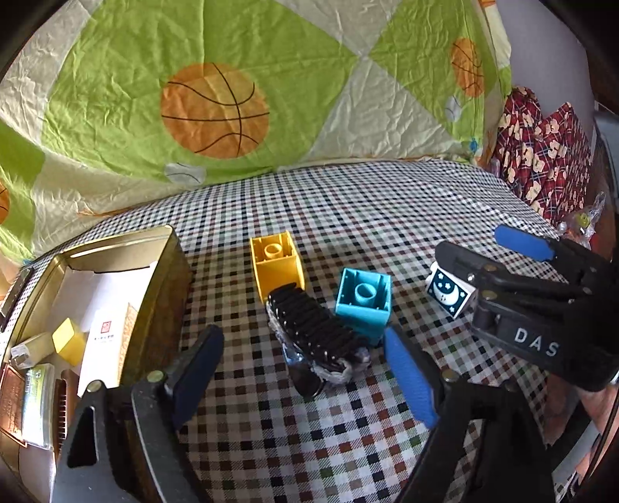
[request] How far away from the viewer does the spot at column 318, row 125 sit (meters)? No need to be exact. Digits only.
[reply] 0.33
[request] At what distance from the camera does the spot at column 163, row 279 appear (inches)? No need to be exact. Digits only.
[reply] 6
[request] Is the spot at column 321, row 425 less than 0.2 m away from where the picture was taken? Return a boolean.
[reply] true
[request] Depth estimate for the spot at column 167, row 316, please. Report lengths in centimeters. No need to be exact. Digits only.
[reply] 15
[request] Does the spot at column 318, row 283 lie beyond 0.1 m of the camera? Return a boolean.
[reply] true
